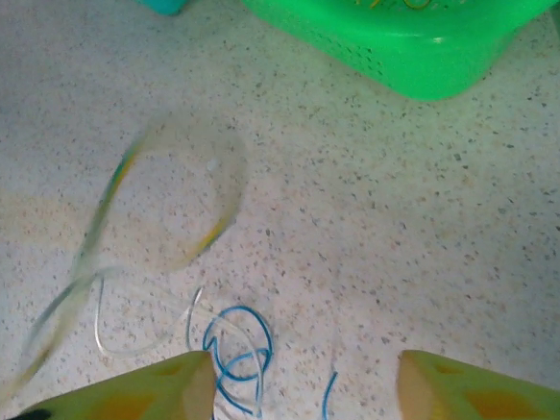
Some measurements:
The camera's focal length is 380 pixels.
**To line the hand up with the green basket located at 431,51, how far left or right, and how far up or down in mm? Just the number. Positive means right and down.**
[49, -71]

**Estimate how much forward motion is left before the fingertips draw level with the green basket located at 431,51. Give it in mm. Just the number.**
91

